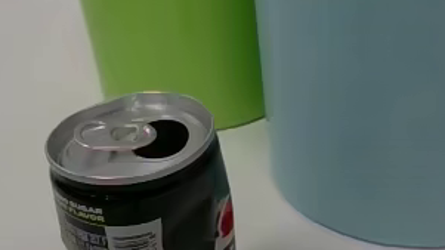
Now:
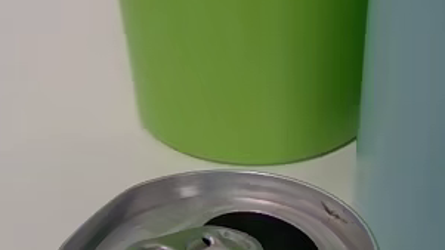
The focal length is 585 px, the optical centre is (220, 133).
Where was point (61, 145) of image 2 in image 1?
[43, 132]
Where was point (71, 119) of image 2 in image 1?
[51, 113]
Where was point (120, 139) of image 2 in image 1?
hidden
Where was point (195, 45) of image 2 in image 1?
[142, 36]
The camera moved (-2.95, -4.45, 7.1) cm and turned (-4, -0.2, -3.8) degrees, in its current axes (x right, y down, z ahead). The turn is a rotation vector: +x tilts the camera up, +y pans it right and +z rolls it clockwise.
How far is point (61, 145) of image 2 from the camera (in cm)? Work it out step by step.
In image 1: (43, 132)
Lens distortion: small
Corrected for the turn = (43, 132) rotated by (4, 0.2, 3.8) degrees = (46, 79)
Parallax in y = 79 − 145 = -66 px
Pixels from centre = 79 − 133 = -54 px
Depth = (focal length × move down − pixels from centre × move ahead) ÷ parallax = (585 × (-4.45) − (-54) × 7.1) ÷ (-66) = (-2603.25 − (-383.4)) ÷ (-66) = -2219.85 ÷ (-66) = 33.6 cm
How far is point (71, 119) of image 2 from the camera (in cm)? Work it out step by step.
In image 1: (51, 113)
Lens distortion: small
Corrected for the turn = (51, 113) rotated by (4, 0.2, 3.8) degrees = (55, 61)
Parallax in y = 61 − 119 = -58 px
Pixels from centre = 61 − 133 = -72 px
Depth = (focal length × move down − pixels from centre × move ahead) ÷ parallax = (585 × (-4.45) − (-72) × 7.1) ÷ (-58) = (-2603.25 − (-511.2)) ÷ (-58) = -2092.05 ÷ (-58) = 36.1 cm
